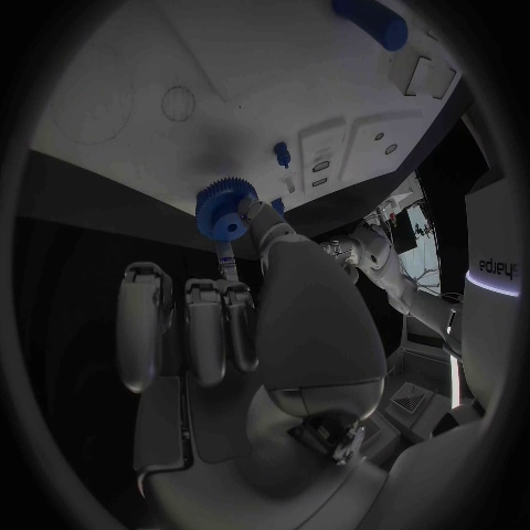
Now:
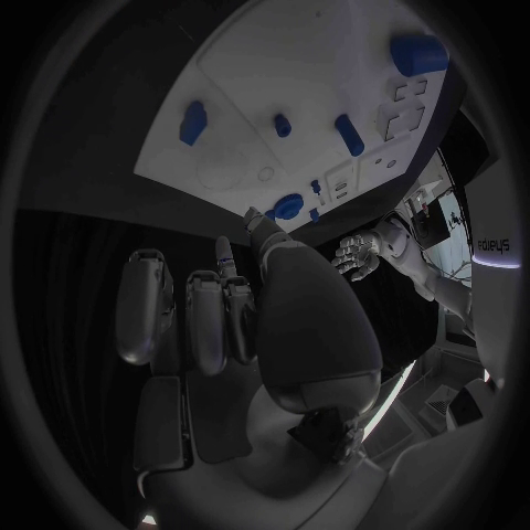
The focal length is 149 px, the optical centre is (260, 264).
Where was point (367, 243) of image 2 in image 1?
[345, 252]
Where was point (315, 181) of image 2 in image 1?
[281, 144]
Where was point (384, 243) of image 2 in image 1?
[366, 253]
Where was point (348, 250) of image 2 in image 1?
hidden
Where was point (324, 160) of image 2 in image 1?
[300, 101]
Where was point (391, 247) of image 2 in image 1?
[374, 259]
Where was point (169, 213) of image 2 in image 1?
[44, 194]
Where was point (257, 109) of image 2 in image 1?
out of view
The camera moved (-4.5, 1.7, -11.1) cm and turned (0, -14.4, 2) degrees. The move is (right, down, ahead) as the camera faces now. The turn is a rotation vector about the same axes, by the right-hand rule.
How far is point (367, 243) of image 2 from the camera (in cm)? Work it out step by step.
Match in image 1: (345, 252)
Lens distortion: too large to triangulate
Depth by eye ≈ 36.9 cm
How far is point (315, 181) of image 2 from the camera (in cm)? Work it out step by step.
Match in image 1: (281, 144)
Lens distortion: too large to triangulate
Depth by eye ≈ 23.3 cm
